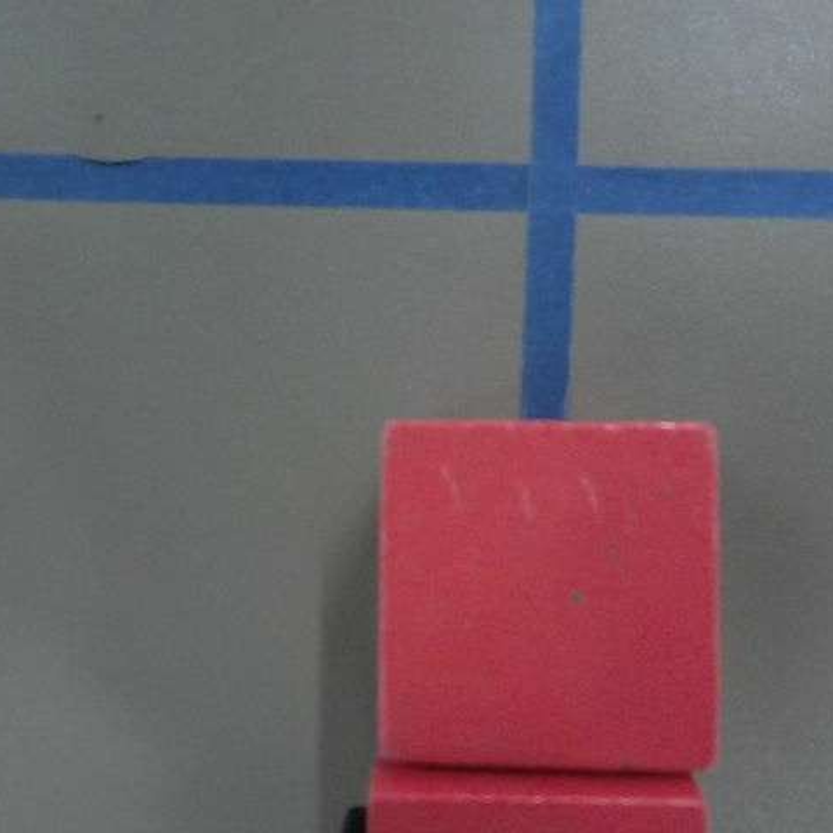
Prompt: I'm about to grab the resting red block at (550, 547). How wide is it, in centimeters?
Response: 4.9 cm

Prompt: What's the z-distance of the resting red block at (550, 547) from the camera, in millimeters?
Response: 119 mm

